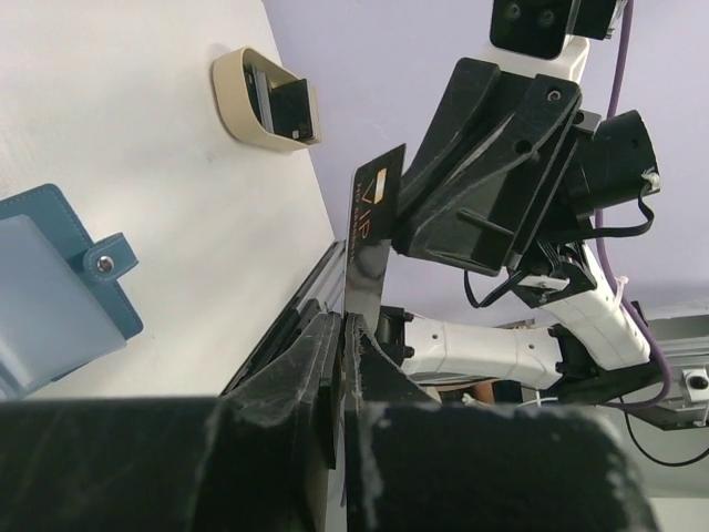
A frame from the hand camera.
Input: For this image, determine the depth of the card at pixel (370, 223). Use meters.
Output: That's 0.151 meters.
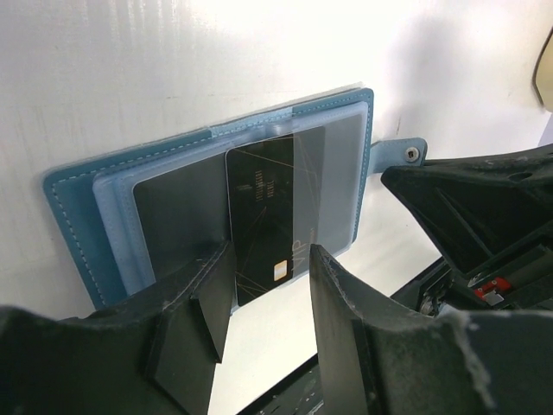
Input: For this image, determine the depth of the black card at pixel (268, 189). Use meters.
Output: That's 0.158 meters.
